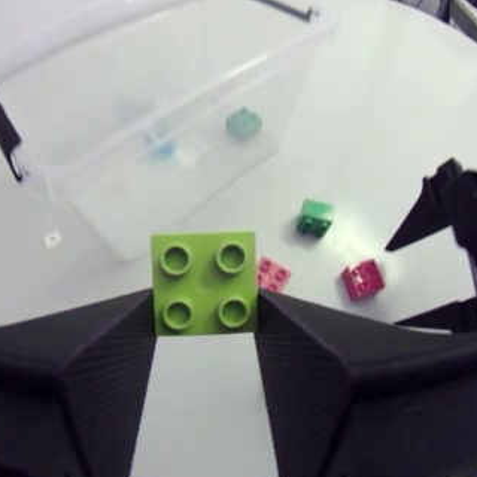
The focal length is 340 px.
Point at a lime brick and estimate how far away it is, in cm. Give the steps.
Location: (206, 279)
Edge pixels: (152, 285), (256, 281)
Span in the image = √((256 − 152)² + (285 − 281)²) = 104 px
True span ≈ 3.2 cm
Depth = focal length × true span / span in the image = 340 × 3.2 / 104 = 10.5 cm
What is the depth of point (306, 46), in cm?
23.3
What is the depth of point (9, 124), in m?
0.175
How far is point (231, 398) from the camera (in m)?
0.253
